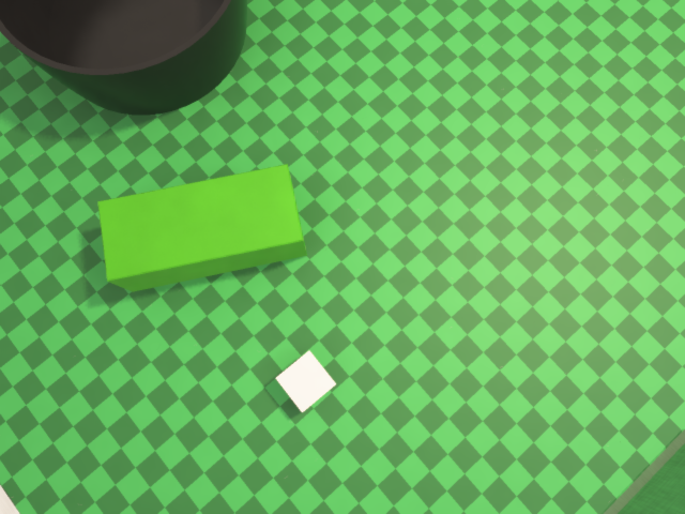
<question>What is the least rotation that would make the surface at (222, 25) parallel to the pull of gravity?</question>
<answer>3°.</answer>
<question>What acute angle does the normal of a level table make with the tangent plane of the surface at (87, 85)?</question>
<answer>6°.</answer>
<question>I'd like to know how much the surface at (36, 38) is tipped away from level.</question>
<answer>81°.</answer>
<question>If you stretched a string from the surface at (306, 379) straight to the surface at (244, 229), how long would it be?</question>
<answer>10.8 centimeters.</answer>
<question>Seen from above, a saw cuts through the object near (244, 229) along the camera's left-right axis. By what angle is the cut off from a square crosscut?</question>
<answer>77°.</answer>
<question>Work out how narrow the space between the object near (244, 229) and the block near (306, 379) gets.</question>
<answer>6.9 centimeters.</answer>
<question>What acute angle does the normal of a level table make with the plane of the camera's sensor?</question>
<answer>77°.</answer>
